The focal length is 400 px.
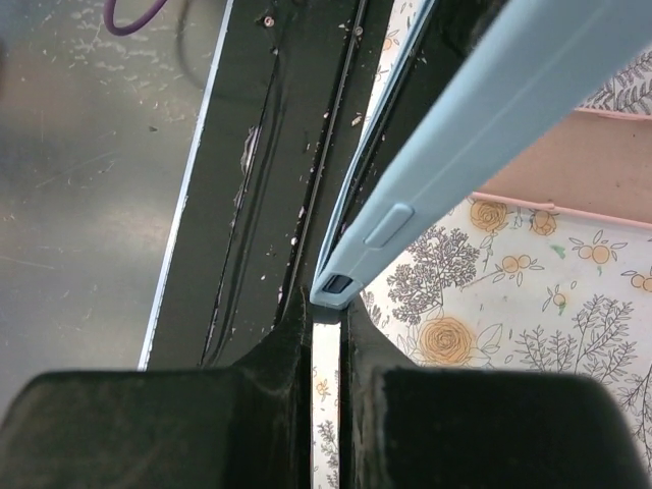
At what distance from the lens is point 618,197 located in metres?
0.28

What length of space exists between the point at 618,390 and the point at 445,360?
29.7 cm

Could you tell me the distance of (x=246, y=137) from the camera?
367 millimetres

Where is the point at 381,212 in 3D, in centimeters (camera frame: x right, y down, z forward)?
(0.9, -0.6, 6.9)

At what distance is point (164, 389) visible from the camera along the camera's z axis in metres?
0.03

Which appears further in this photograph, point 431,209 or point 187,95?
point 187,95

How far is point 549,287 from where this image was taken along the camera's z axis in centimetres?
29.3

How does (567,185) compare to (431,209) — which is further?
(567,185)

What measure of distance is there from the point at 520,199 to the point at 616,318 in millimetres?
107

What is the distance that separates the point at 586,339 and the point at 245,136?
324mm

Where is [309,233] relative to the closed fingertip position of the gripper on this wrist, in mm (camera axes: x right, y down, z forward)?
(-16, -32, 202)

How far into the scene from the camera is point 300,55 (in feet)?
1.17

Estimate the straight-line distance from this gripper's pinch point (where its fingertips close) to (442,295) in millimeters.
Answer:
190

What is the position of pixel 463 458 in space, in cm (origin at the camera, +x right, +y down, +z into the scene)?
(1.0, 1.6, 3.0)

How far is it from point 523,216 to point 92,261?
41.2 centimetres

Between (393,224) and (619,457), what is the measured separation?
48 mm

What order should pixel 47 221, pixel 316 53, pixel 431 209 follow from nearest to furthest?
pixel 431 209 < pixel 316 53 < pixel 47 221

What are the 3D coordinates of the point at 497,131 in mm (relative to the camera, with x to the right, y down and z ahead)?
(20, -14, 46)

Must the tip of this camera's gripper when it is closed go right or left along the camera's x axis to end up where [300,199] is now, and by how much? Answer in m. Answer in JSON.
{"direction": "left", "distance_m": 0.025}

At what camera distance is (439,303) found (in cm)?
31.5

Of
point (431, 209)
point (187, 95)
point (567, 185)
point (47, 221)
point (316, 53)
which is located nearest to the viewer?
point (431, 209)

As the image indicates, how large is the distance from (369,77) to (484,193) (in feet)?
0.46

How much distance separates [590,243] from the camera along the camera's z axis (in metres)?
0.29

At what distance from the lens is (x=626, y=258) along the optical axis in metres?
0.28

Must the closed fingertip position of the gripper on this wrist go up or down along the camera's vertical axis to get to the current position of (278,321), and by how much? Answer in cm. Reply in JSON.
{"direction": "down", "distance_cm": 4.5}

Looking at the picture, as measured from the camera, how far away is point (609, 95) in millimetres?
287

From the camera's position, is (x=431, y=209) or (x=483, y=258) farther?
(x=483, y=258)
